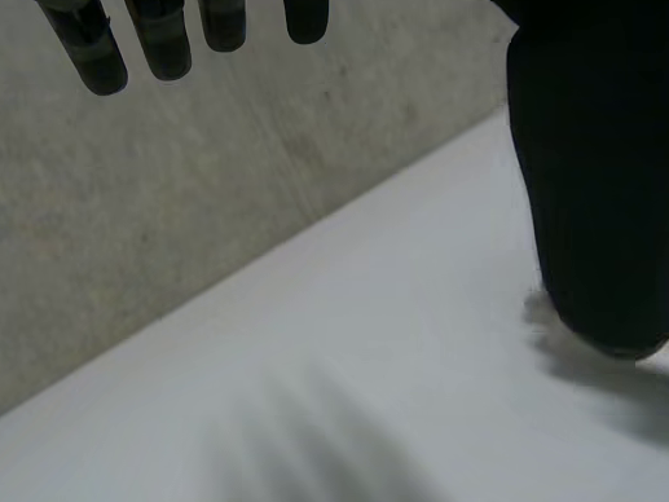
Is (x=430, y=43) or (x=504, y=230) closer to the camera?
(x=504, y=230)

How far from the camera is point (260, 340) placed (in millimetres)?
452

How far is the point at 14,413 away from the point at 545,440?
589mm

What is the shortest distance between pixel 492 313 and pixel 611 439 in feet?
0.405

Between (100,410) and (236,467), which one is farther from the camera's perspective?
(100,410)

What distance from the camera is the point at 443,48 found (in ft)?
2.518

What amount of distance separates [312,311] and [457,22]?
0.554m

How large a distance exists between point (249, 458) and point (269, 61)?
0.515 m

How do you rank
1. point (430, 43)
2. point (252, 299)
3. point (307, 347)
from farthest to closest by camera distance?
point (430, 43)
point (252, 299)
point (307, 347)

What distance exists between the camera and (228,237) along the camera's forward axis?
0.673 meters

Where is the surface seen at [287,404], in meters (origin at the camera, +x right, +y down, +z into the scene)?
(-0.031, 0.103, 0.345)

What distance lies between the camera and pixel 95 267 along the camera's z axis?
610 mm

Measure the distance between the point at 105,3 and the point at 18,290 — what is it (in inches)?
13.70

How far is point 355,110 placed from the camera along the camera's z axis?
723 mm

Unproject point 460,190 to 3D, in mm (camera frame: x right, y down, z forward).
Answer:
(139, -67, 564)

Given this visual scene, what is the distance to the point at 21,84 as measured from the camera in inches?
21.61

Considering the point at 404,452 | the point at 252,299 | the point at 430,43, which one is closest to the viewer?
the point at 404,452

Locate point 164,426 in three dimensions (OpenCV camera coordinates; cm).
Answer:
(-13.1, 13.5, 39.4)

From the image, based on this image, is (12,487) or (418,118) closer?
(12,487)

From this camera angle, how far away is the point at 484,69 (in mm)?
805

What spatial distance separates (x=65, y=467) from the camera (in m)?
0.404

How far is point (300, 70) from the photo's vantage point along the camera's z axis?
2.234 feet

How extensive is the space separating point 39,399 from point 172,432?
307 millimetres
